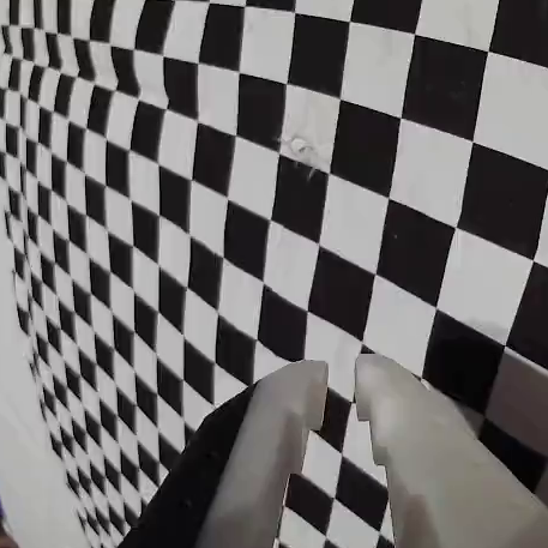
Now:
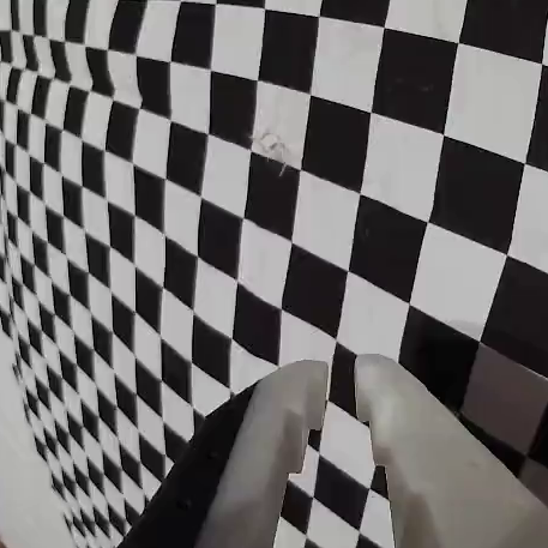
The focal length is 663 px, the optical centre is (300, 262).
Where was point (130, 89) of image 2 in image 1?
[156, 89]
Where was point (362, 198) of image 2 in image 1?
[391, 203]
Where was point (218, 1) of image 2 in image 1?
[248, 4]
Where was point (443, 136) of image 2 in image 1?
[472, 142]
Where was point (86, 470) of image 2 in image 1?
[103, 468]
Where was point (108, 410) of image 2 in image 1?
[127, 409]
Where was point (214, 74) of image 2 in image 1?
[242, 77]
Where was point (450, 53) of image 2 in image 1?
[480, 61]
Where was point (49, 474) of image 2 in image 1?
[64, 472]
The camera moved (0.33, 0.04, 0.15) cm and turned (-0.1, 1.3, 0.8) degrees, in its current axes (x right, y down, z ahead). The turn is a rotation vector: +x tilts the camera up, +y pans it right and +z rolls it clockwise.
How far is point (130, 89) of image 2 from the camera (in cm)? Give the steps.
Match in image 1: (156, 89)
Lens distortion: too large to triangulate
Depth by eye ≈ 21.9 cm
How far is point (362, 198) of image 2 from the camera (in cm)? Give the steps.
Match in image 1: (391, 203)
Lens distortion: small
Without the rotation = (391, 203) rotated by (0.1, -1.3, -0.8) degrees = (375, 201)
Parallax in x = 375 − 362 = 13 px
Pixels from centre = 375 − 300 = 75 px
Depth = (focal length × move right − pixels from centre × move ahead) / parallax = (663 × 0.33 − 75 × 0.15) / 13 = (218.79 − 11.25) / 13 = 207.54 / 13 = 16.0 cm
